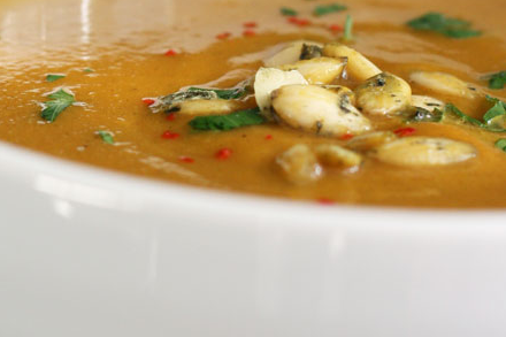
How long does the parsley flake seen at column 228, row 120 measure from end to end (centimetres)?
1.2 cm.
